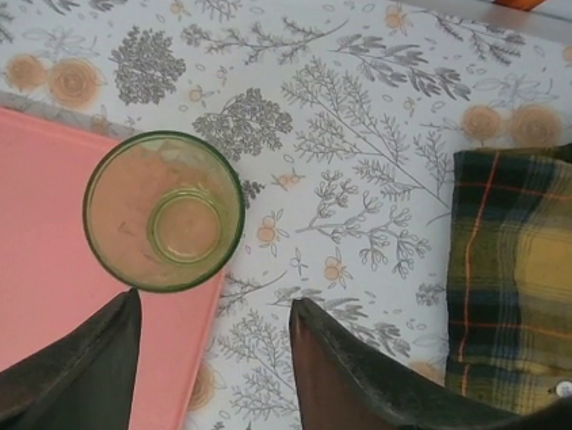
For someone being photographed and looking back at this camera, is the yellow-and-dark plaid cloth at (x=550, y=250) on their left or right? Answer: left
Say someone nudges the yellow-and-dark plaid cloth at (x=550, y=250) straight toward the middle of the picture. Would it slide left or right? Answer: left
